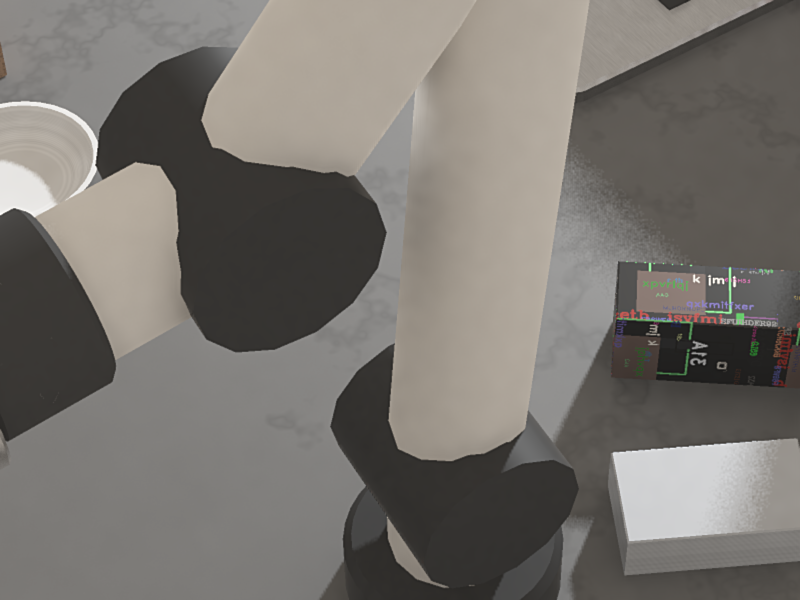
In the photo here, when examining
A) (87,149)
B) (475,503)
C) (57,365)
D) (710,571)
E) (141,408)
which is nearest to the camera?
(57,365)

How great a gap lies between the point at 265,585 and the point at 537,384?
0.576 ft

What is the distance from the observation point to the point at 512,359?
0.870 metres

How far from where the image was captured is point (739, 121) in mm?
1215

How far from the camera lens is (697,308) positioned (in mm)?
1066

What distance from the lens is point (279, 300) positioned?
77.8 cm

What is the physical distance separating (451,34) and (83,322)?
157 mm

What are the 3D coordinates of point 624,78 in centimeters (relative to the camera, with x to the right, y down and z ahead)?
(12.5, -12.4, 123.2)

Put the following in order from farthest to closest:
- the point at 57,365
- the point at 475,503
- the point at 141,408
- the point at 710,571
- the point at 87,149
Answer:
the point at 87,149, the point at 141,408, the point at 710,571, the point at 475,503, the point at 57,365

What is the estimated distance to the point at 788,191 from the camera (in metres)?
1.179

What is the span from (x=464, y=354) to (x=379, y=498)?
0.106m

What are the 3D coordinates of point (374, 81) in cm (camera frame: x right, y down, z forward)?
(-0.9, -7.3, 73.5)

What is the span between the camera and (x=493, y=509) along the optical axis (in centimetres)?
91.5

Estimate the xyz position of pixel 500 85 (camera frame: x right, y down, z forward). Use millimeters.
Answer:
(35, -74, 760)

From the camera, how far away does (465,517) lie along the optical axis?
2.980 feet

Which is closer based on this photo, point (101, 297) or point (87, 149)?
point (101, 297)

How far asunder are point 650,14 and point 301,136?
55.0 cm

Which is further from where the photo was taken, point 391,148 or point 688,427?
point 391,148

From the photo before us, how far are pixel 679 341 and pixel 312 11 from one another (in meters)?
0.397

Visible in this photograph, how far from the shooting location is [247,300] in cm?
76.9

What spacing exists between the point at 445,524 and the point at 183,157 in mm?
220

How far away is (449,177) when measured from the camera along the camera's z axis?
0.797m

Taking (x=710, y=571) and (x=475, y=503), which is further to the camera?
(x=710, y=571)
